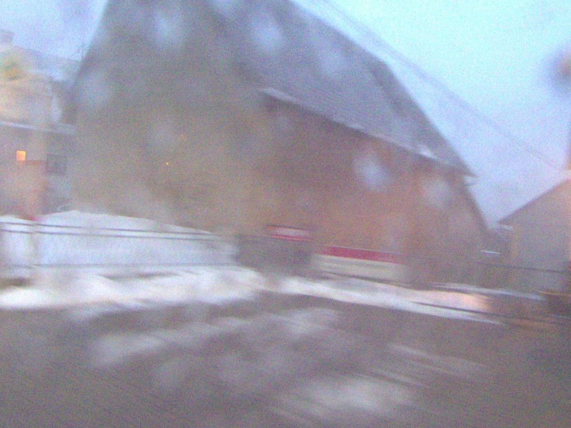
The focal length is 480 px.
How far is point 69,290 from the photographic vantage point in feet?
22.0

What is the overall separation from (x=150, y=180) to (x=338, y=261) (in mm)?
4759

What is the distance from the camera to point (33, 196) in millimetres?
6434

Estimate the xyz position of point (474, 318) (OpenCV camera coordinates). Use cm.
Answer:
(340, 182, 820)

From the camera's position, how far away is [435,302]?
9.42 m

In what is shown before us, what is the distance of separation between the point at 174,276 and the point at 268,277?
2191 mm

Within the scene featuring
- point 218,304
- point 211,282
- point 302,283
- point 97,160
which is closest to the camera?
point 218,304

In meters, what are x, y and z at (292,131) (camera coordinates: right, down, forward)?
(0.21, -1.97, 11.94)

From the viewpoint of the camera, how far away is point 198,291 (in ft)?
26.8

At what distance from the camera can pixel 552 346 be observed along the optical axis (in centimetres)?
636

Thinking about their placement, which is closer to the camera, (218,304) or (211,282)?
(218,304)

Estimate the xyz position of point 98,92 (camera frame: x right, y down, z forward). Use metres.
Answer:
(-5.83, -3.64, 15.83)

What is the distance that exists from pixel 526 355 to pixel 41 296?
632cm

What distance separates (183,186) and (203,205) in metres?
0.90

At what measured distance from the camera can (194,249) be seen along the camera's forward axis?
34.5 ft

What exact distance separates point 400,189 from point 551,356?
3958 millimetres

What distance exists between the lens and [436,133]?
1.20m

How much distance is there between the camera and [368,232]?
9.07 metres

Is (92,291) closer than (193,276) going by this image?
Yes

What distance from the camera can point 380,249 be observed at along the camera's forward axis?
8.94 meters

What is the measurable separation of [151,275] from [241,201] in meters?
3.43

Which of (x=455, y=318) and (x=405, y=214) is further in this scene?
(x=405, y=214)

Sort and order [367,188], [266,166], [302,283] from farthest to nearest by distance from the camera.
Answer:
[266,166], [302,283], [367,188]
